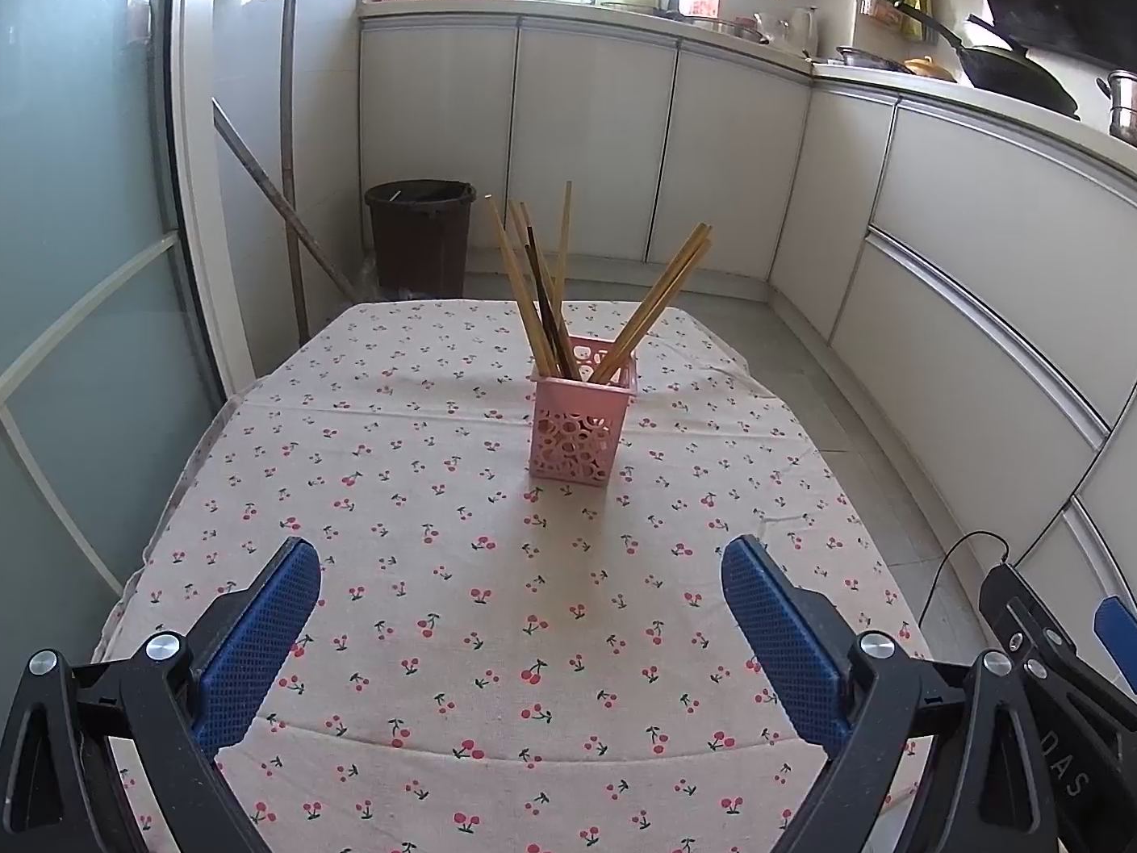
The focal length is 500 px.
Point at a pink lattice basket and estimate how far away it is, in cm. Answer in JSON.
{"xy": [574, 415], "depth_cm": 37.8}
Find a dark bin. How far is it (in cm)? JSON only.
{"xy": [418, 219], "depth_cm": 99.9}
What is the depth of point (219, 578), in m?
0.30
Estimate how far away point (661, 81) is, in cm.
103.7
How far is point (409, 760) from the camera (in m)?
0.22
